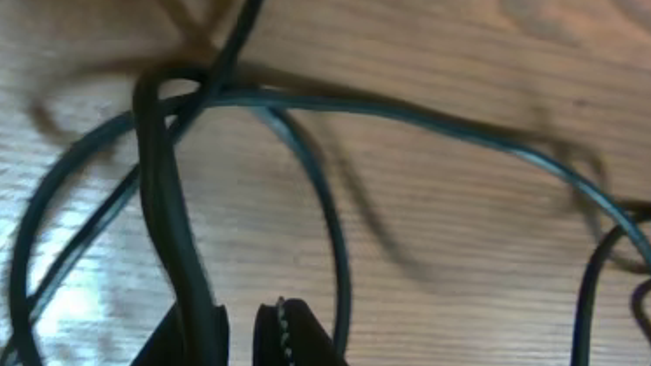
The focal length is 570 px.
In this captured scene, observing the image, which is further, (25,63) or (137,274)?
(137,274)

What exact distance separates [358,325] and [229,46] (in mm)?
109

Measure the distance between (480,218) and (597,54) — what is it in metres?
0.067

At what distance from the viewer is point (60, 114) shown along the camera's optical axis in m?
0.135

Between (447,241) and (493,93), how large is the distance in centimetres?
5.3

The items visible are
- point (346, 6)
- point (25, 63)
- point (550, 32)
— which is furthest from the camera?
point (550, 32)

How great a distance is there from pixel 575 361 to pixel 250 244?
0.155 meters

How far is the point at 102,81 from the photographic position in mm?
136

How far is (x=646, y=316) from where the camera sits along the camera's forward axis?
26.8 cm

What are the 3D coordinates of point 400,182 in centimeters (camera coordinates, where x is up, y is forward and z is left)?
(0.1, 18.8, -2.3)

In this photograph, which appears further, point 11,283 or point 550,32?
point 550,32

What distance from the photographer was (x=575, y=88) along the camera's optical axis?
0.665 feet

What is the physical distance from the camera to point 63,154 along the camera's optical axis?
0.139 metres

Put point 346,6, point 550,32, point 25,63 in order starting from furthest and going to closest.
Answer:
point 550,32 → point 346,6 → point 25,63

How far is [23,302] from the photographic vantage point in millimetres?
149

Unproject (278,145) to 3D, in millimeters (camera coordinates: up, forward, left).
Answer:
(11, 164, 14)

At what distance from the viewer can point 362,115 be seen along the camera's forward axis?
17.2 centimetres

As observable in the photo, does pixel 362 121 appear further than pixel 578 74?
No

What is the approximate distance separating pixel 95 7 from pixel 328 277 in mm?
111

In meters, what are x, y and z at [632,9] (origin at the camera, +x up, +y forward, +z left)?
(0.058, 0.200, -0.101)

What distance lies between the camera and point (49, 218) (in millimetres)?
144

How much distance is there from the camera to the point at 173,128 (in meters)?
0.146

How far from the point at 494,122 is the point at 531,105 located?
1.5cm
